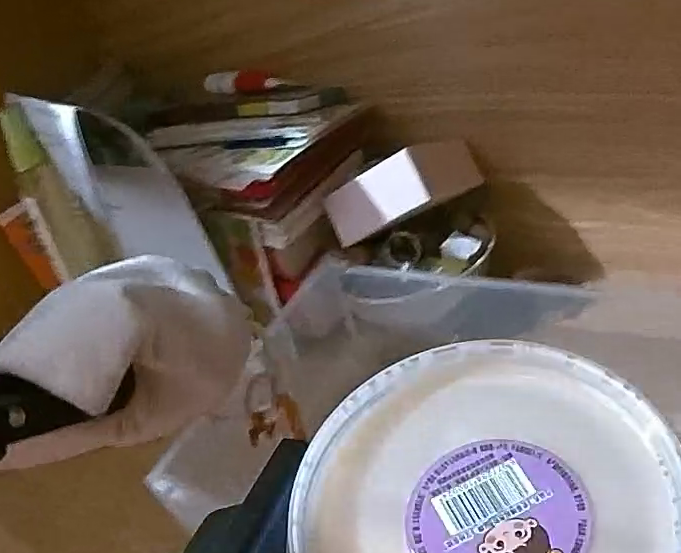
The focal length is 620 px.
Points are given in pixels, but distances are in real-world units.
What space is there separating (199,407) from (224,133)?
238 millimetres

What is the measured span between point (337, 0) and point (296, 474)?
339mm

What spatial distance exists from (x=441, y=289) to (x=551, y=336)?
6.0 cm

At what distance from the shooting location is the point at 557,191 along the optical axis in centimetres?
36.5

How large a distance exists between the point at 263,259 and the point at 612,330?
0.208 meters

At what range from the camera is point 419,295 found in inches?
12.72

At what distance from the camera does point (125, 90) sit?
504mm

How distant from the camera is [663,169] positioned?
1.041ft

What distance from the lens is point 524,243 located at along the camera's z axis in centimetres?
39.7

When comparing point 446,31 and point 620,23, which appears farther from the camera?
point 446,31

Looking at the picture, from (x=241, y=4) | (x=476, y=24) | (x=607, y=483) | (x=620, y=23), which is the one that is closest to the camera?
(x=607, y=483)

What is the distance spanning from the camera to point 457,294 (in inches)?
12.08

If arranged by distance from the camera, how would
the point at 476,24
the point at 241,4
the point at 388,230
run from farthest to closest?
the point at 241,4 → the point at 388,230 → the point at 476,24

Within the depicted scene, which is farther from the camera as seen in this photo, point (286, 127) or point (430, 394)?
point (286, 127)

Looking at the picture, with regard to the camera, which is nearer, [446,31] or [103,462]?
[446,31]

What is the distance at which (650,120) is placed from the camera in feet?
1.004

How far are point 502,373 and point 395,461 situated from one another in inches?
0.93

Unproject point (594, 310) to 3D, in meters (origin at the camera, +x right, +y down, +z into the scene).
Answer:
(0.116, 0.015, 0.267)

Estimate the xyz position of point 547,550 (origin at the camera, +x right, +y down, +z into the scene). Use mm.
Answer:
(29, 40, 80)

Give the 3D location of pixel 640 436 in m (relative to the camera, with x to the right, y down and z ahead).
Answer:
(0.046, 0.026, 0.087)

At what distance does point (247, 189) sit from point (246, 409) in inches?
4.65

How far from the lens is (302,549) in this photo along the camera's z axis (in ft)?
0.291

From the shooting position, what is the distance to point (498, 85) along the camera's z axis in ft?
1.137
